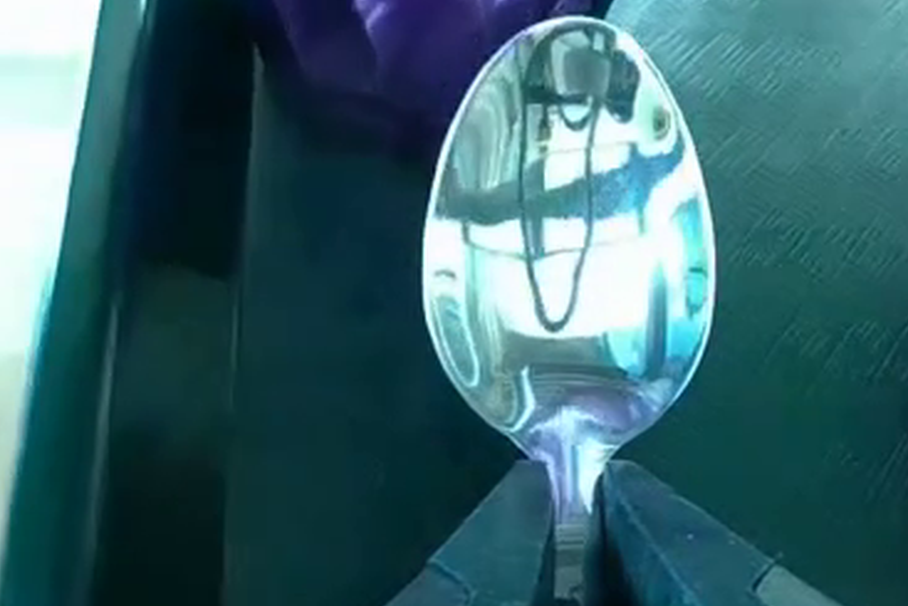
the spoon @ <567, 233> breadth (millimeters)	37
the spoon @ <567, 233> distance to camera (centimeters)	10.1
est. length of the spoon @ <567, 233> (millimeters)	67
